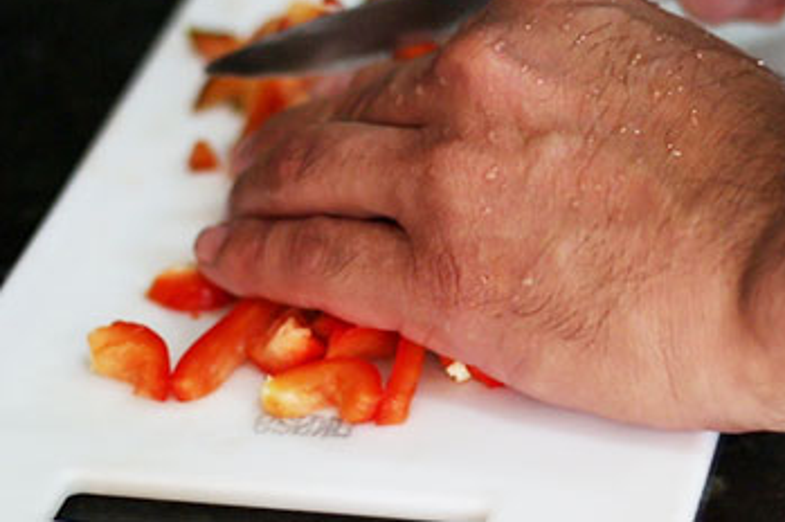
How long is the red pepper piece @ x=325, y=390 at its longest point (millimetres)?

29

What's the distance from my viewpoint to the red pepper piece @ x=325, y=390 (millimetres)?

689

